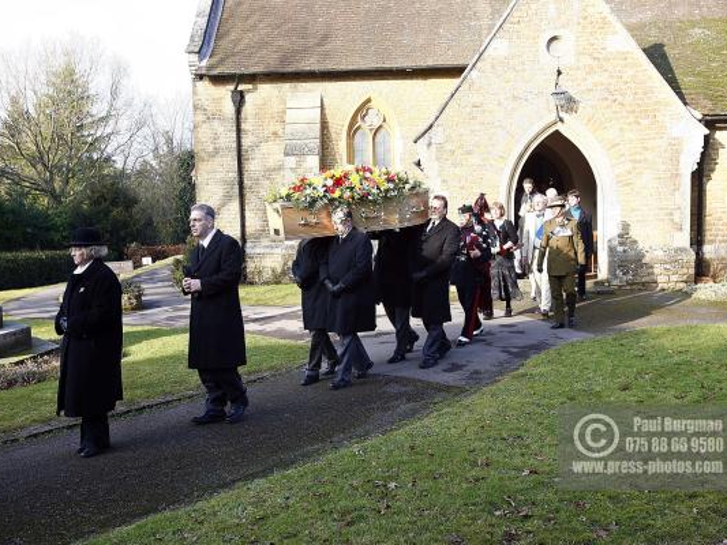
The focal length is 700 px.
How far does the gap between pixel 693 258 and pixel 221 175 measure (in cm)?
1381

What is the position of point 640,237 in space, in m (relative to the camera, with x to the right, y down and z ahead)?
(6.68, -0.84, 16.81)

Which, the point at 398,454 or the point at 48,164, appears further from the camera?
the point at 48,164

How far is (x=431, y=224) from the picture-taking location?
9.38 meters

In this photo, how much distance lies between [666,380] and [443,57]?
15723mm

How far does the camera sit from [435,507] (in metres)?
4.47

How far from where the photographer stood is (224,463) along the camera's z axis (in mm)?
5778

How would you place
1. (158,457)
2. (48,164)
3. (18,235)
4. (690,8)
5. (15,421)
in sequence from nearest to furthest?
1. (158,457)
2. (15,421)
3. (690,8)
4. (18,235)
5. (48,164)

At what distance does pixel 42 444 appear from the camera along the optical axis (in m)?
6.67

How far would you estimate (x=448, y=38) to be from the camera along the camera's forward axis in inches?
854

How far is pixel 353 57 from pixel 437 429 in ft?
56.5

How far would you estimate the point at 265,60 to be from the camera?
71.3 feet

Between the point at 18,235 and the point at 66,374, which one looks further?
the point at 18,235

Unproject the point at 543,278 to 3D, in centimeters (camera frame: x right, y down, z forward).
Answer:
(316, 11, 1224)

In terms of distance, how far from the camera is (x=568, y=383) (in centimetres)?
740

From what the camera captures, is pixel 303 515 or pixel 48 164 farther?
pixel 48 164

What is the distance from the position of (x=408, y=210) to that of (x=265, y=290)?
12261mm

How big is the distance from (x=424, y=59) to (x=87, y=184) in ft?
94.9

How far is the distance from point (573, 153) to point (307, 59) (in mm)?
8715

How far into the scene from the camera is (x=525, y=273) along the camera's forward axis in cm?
1379

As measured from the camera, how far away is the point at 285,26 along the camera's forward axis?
2288 cm

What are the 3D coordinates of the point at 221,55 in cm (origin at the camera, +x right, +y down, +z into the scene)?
(-447, -685, 2206)

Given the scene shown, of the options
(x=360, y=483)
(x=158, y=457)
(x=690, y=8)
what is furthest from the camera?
(x=690, y=8)
